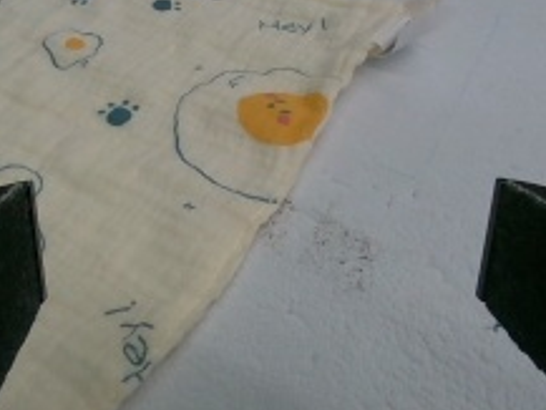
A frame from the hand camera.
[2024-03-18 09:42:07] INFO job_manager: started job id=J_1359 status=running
Q1. what is distance of the point at column 293, row 44 to the camera
Use inches. Reply in plain English.
A1. The range from the camera to the point at column 293, row 44 is 9.9 inches.

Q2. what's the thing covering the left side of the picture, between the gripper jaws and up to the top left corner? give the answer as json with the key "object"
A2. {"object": "printed cloth"}

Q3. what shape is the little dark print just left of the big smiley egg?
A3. it's shaped like a paw print.

Q4. Is it more than 14 inches from the camera to the point at column 373, row 383?
A4. nope

Q5. Give the 3D distance separating the point at column 423, row 381 and the point at column 111, row 202. Use inches. Reply in plain English.
A5. A string stretched from the point at column 423, row 381 to the point at column 111, row 202 would measure 4.4 inches.

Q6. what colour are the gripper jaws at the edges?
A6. they're black.

Q7. What's the z-distance of the point at column 416, row 11 from the camera (inches)? Reply in plain English.
A7. Along the camera's viewing axis, the point at column 416, row 11 is 10.6 inches out.

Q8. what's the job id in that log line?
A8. it's J_1359

